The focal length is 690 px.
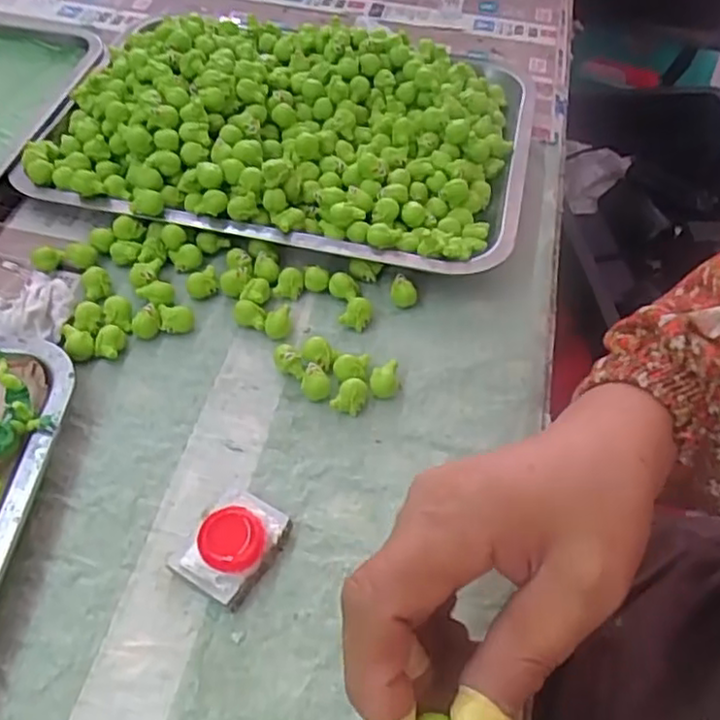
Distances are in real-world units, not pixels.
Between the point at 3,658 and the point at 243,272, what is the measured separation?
239 millimetres

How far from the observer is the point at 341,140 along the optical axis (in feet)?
1.59

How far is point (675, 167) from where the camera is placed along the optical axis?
2.788ft

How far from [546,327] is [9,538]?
0.32m

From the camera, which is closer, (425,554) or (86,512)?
(425,554)

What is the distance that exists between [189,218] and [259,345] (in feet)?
0.33

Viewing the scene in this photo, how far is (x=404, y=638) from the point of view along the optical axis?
20.9 centimetres

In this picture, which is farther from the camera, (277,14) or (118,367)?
(277,14)

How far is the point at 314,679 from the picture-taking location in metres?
0.30

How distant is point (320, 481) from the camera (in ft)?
1.18

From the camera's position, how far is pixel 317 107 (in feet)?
1.67

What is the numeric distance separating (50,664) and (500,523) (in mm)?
213

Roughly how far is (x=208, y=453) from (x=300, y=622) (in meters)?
0.10

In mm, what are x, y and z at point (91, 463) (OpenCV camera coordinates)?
(-140, 54, 361)

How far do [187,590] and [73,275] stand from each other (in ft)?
0.73

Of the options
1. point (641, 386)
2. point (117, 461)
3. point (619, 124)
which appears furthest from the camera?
point (619, 124)

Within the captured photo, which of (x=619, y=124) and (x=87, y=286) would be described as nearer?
(x=87, y=286)

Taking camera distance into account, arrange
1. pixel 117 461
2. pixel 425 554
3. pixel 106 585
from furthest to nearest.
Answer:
pixel 117 461 > pixel 106 585 > pixel 425 554

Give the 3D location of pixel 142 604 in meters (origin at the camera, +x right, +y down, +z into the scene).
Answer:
(-0.100, 0.112, 0.320)

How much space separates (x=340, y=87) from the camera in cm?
49.8

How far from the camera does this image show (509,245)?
0.44 meters

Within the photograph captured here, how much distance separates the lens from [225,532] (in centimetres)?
32.3

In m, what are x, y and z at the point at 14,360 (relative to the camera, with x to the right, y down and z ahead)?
(-0.187, 0.000, 0.375)
